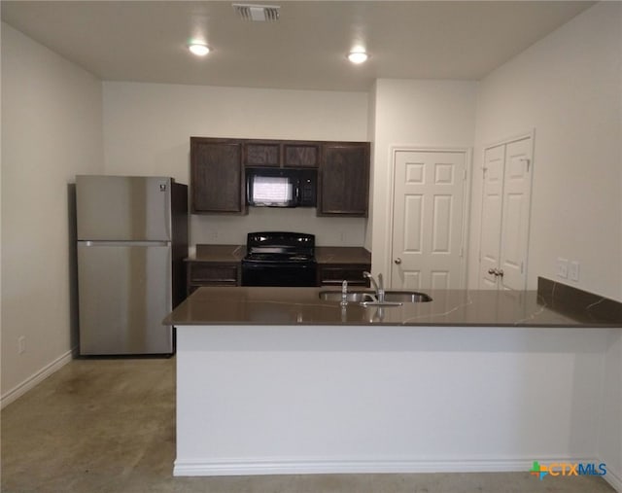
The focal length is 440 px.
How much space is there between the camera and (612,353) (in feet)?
7.86

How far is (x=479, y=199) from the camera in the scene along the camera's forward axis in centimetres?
418

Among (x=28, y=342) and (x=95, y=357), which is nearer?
(x=28, y=342)

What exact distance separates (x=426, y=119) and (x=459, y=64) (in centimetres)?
64

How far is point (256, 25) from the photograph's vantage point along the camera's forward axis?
3020mm

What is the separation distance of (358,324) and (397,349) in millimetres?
332

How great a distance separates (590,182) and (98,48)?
370 centimetres

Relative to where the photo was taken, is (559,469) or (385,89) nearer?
(559,469)

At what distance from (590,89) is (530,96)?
72 cm

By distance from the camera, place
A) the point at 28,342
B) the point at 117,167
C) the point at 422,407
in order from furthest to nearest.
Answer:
1. the point at 117,167
2. the point at 28,342
3. the point at 422,407

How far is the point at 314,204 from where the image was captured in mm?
4641

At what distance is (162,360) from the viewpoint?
4082 mm

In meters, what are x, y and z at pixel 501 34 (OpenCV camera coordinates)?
(1.33, -1.47, 3.08)

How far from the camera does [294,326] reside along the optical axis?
227 cm

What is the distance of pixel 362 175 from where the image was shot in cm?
460

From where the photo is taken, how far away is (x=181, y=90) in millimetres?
4723

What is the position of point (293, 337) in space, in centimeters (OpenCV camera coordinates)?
(-9, 48, 235)

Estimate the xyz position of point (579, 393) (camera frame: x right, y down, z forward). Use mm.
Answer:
(1479, 808, 2441)

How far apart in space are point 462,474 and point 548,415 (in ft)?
1.89

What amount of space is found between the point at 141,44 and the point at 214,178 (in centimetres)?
143

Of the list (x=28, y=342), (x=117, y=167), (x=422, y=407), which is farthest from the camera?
(x=117, y=167)

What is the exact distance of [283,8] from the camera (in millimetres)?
2719

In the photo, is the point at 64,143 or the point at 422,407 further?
the point at 64,143
